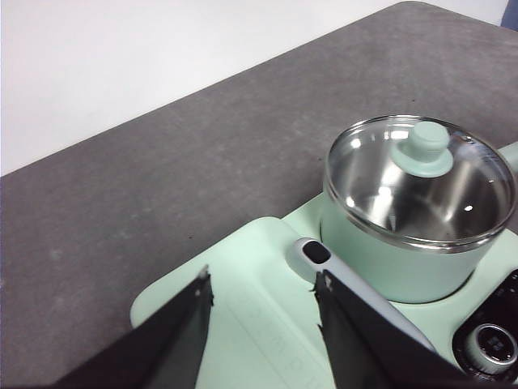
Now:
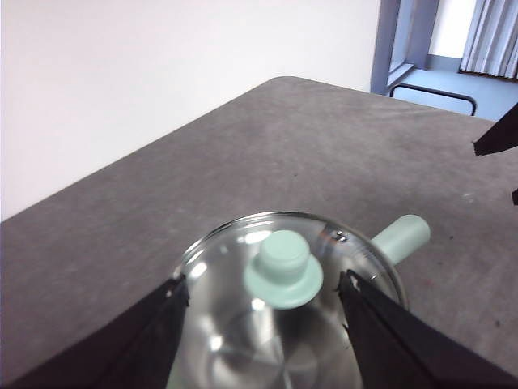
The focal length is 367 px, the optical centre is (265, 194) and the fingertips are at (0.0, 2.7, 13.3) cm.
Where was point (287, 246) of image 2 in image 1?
[433, 132]
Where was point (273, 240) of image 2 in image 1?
[422, 126]
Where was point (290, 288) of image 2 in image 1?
[426, 164]
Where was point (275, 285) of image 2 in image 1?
[415, 160]
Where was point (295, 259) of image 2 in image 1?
[438, 141]
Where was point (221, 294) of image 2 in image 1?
[361, 174]
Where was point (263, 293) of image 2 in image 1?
[405, 164]
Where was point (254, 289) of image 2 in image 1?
[399, 161]
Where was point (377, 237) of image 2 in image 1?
[501, 150]
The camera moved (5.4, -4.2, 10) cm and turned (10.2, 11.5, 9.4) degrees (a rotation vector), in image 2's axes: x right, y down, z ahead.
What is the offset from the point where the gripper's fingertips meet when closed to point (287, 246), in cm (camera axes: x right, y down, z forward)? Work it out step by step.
Same point in image 1: (433, 132)
Lens distortion: small
Corrected for the turn = (433, 132) rotated by (-10.2, -11.5, -9.4) degrees = (342, 181)
Disparity in y = 181 - 246 = -65 px
Pixels from centre = 181 - 194 = -13 px
Depth = (focal length * move down - pixels from centre * move ahead) / disparity = (367 * (-4.2) - (-13) * 10) / (-65) = (-1541.4 - (-130)) / (-65) = -1411.4 / (-65) = 21.7 cm
Right of the camera = (x - centre x) * depth / focal length = (287 - 265) * 21.7 / 367 = 1.3 cm
Down from the camera = (y - centre y) * depth / focal length = (246 - 194) * 21.7 / 367 = 3.1 cm
From the fingertips = (right, down, depth) - fingertips = (1.3, 3.1, 21.7) - (0.0, 2.7, 13.3) = (1.3, 0.4, 8.4) cm
If I closed now, would that point be between the fingertips? no
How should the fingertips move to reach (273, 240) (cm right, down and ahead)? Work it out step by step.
Same point in image 1: (422, 126)
Lens distortion: small
Corrected for the turn = (422, 126) rotated by (-10.2, -11.5, -9.4) degrees = (332, 177)
Disparity in y = 177 - 240 = -63 px
Pixels from centre = 177 - 194 = -17 px
Depth = (focal length * move down - pixels from centre * move ahead) / disparity = (367 * (-4.2) - (-17) * 10) / (-63) = (-1541.4 - (-170)) / (-63) = -1371.4 / (-63) = 21.8 cm
Right of the camera = (x - centre x) * depth / focal length = (273 - 265) * 21.8 / 367 = 0.5 cm
Down from the camera = (y - centre y) * depth / focal length = (240 - 194) * 21.8 / 367 = 2.7 cm
From the fingertips = (right, down, depth) - fingertips = (0.5, 2.7, 21.8) - (0.0, 2.7, 13.3) = (0.5, 0.0, 8.5) cm
If I closed now, would that point be between the fingertips? no
